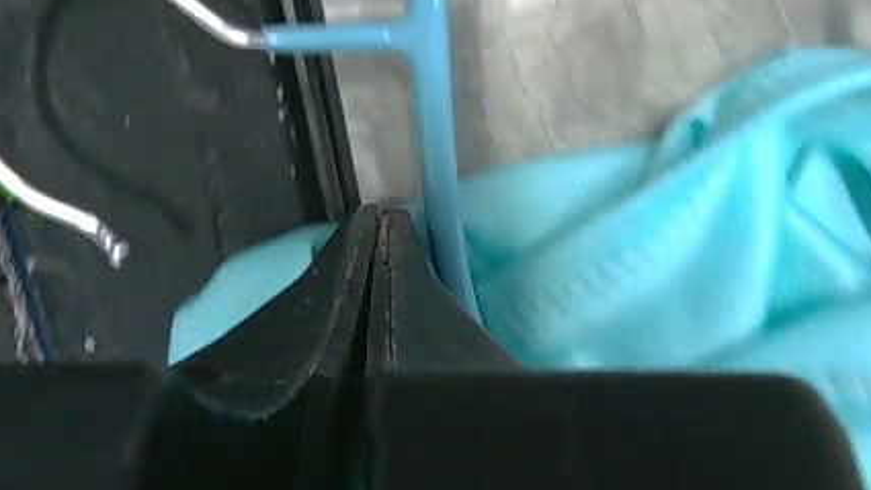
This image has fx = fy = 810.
Input: need to line the fingers up with the fabric @ x=775, y=234, which way, left or right? Reply in plain English.
Output: Right, I think.
Input: depth of the fabric @ x=775, y=234
Roughly is fine. Reply in plain English.
Output: Looks like 0.13 m.
